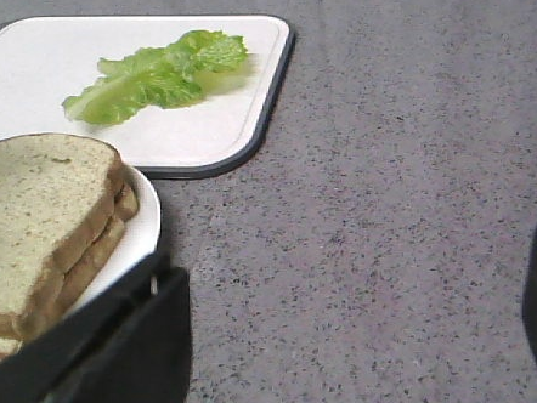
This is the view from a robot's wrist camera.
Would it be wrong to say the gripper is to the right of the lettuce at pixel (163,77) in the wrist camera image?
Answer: No
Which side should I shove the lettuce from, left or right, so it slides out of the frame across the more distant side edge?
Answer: Left
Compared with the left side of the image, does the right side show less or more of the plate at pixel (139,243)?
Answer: Less
